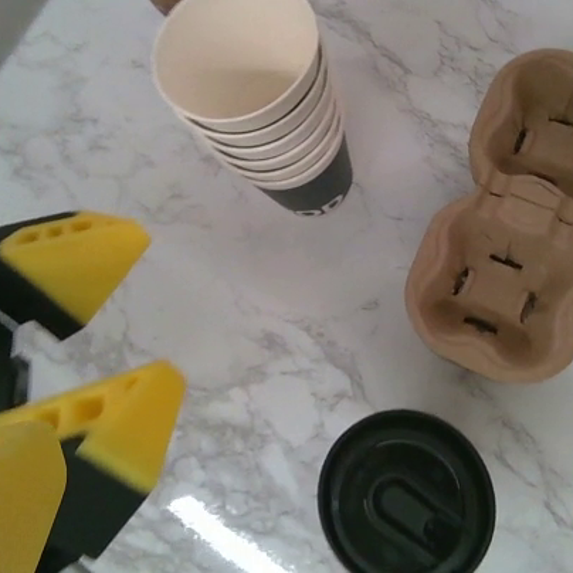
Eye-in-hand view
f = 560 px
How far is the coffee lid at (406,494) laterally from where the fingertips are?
33 mm to the right
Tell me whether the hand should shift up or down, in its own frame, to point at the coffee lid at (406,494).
down
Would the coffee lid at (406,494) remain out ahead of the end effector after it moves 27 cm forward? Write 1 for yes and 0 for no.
0
